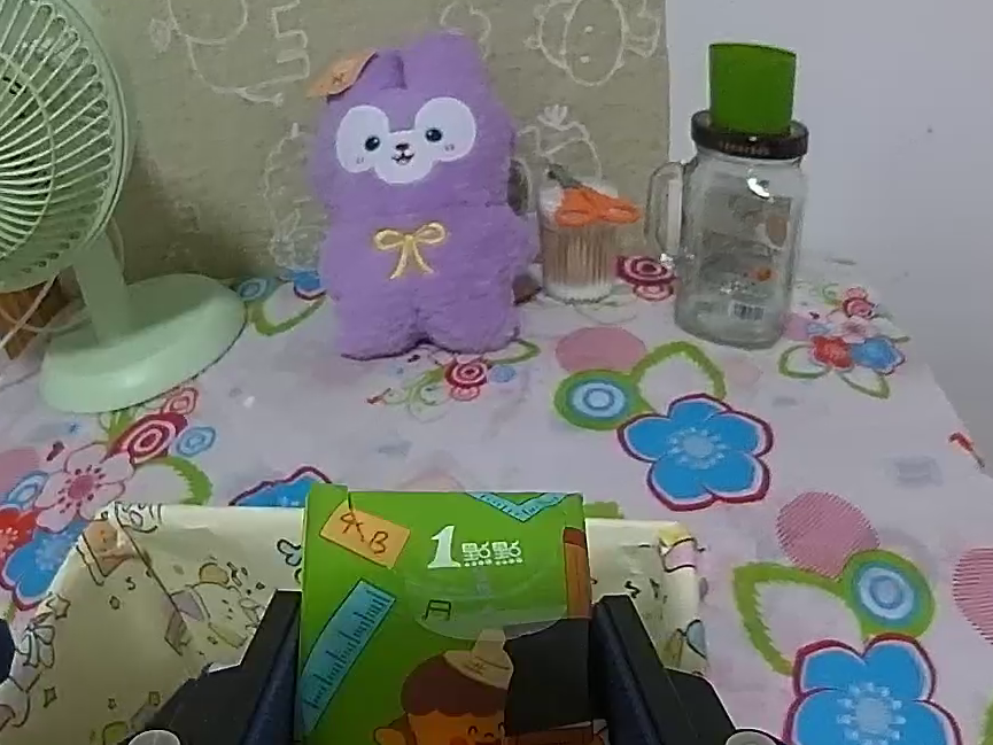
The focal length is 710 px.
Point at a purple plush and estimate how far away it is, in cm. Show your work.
Position in the image: (428, 246)
Edges: (323, 204), (507, 188)
Apparent size = sqrt((507 - 323)**2 + (204 - 188)**2) = 185 px
Physical size ~ 12.0 cm
Depth = focal length * physical size / apparent size = 710 * 12.0 / 185 = 46.1 cm
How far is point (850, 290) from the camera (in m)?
0.47
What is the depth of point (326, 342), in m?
0.49
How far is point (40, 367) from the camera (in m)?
0.52
